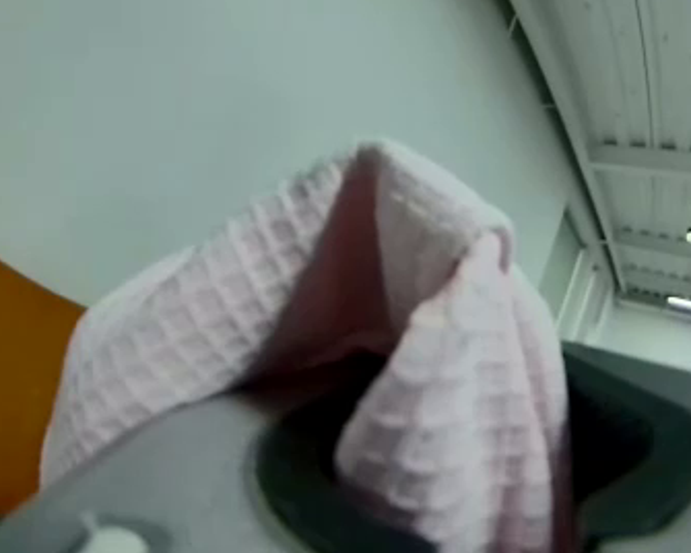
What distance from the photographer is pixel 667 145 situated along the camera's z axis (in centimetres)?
130.5

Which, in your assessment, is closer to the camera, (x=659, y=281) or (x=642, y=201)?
(x=642, y=201)

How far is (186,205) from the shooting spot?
0.857 meters

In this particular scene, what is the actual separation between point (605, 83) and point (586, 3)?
0.620m

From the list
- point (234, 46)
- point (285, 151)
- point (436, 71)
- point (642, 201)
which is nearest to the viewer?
point (234, 46)

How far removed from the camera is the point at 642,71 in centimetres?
96.2

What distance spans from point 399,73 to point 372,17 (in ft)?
0.765

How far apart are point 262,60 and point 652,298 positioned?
24.263ft

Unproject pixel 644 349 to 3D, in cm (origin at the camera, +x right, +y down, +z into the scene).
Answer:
(567.2, 191.8, 447.4)

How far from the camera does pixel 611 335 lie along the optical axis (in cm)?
504.6

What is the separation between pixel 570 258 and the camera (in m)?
3.123

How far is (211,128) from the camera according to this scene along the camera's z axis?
0.814m

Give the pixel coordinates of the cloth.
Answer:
[425,358]

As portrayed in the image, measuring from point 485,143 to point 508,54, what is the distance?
568 millimetres

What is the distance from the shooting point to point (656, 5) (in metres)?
0.584

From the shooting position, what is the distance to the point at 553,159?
1.849 metres

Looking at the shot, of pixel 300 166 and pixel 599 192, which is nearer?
pixel 300 166

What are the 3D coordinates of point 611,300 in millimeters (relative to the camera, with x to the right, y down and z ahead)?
(5190, 798, 4876)
